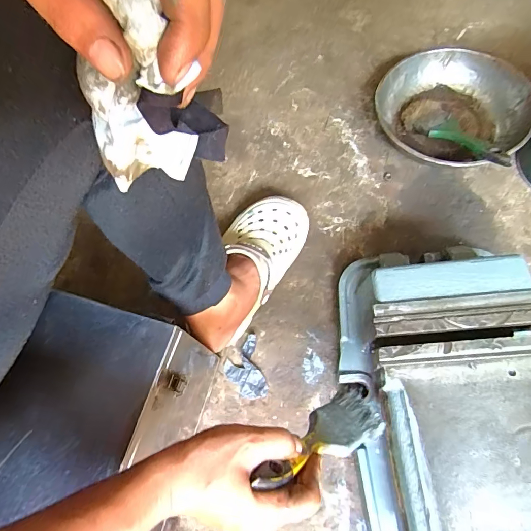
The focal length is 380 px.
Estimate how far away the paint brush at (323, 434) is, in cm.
35.0
